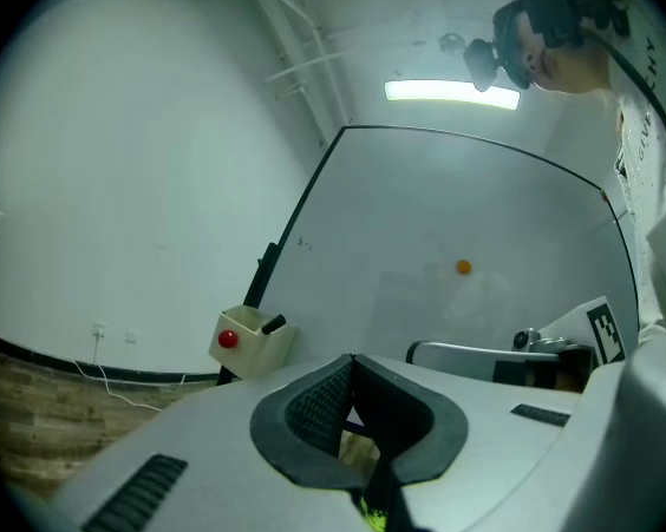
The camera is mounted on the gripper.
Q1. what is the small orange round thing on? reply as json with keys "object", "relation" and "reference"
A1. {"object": "orange round thing", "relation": "on", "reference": "whiteboard"}

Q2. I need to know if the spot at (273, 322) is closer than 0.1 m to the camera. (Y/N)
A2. N

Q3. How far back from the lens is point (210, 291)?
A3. I'd estimate 1.550 m.

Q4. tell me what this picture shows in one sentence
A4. a fisheye view past a dark gripper shows a white surface, a big whiteboard with an orange dot on it, a cream container with a red ball-like knob, and a person wearing head gear at the upper right.

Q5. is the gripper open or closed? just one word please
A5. open

